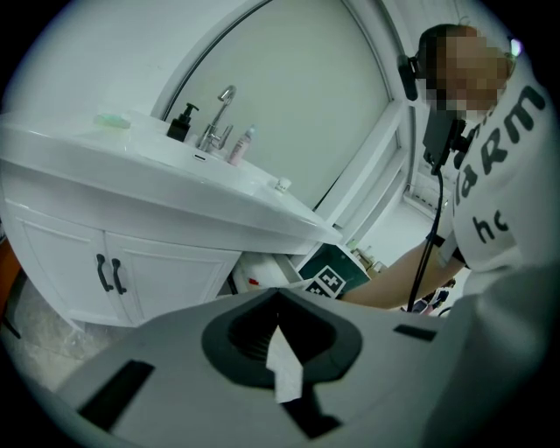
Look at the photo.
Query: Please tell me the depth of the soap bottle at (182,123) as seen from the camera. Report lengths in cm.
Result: 33.1
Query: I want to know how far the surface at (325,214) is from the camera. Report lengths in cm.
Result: 148.4
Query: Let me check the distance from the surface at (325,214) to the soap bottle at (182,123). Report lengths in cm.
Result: 146.5
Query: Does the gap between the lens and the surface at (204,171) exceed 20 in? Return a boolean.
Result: False
